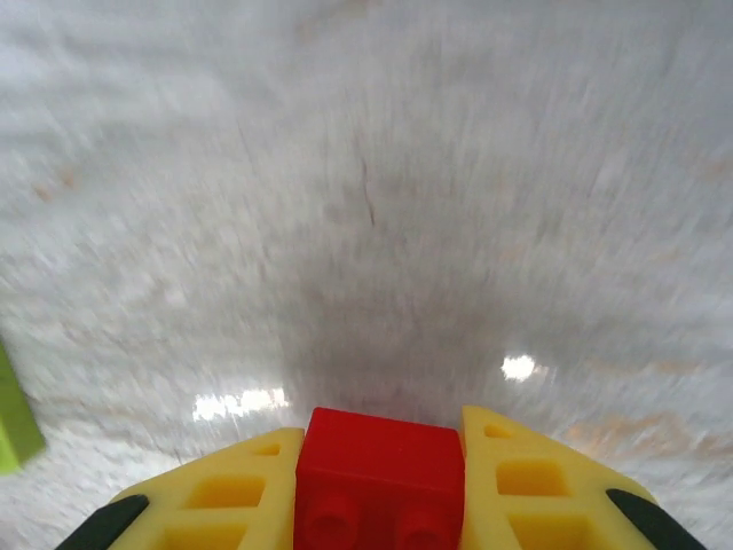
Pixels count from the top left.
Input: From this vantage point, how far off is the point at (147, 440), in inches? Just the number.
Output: 4.7
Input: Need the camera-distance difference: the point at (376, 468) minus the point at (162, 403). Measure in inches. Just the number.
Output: -1.7
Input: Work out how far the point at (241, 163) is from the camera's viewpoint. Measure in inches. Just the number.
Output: 4.1
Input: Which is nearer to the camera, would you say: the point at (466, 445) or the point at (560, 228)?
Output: point at (466, 445)
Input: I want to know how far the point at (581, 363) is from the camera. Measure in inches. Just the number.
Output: 4.3
